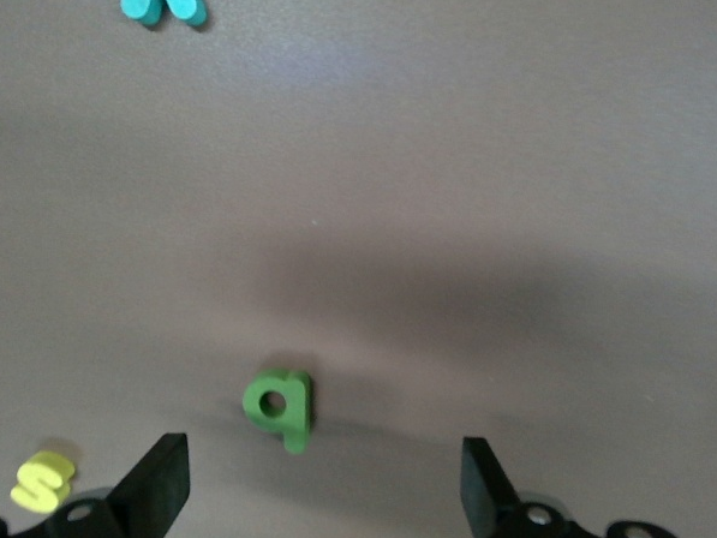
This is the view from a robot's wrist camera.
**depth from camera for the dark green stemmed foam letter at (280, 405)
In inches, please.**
7.1 inches.

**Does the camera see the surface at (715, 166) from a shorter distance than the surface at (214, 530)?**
Yes.

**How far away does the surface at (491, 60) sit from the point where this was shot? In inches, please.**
5.8 inches.

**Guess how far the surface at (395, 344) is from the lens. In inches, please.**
6.8 inches.

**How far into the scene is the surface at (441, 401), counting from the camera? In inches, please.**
7.0 inches.

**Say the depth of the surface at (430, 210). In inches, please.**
6.3 inches.

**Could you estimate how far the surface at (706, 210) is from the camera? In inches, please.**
6.1 inches.

